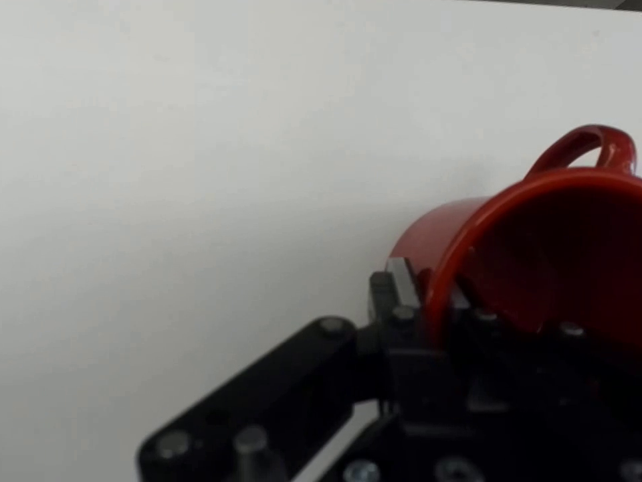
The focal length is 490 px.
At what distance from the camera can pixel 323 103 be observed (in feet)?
0.774

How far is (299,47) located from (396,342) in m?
0.169

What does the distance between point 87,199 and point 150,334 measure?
2.74 inches

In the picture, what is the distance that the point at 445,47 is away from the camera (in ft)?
0.785

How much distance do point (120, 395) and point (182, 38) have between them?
171mm

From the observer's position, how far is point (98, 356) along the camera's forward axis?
233mm

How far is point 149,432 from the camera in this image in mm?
236

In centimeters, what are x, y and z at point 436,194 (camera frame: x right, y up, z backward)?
(5.7, 2.3, -24.1)

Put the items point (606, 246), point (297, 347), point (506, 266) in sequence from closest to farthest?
1. point (297, 347)
2. point (606, 246)
3. point (506, 266)

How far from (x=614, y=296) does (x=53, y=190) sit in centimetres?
24.2

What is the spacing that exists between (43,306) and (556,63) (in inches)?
10.79

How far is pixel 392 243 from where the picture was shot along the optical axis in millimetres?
240

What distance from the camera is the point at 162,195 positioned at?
232mm

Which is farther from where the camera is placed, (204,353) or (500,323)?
(204,353)

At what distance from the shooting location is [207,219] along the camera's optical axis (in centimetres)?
23.4

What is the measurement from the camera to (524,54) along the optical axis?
0.242 m

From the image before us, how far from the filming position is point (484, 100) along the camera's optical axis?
0.241 m

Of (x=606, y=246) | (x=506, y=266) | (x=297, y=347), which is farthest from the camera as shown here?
(x=506, y=266)

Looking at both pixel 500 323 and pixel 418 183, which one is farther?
pixel 418 183

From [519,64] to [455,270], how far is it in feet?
0.511

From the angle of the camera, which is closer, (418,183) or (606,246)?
(606,246)

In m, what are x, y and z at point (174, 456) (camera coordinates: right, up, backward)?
(-0.024, -0.035, -0.080)

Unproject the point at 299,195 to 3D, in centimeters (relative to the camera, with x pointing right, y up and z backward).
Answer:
(-1.0, 2.2, -23.7)
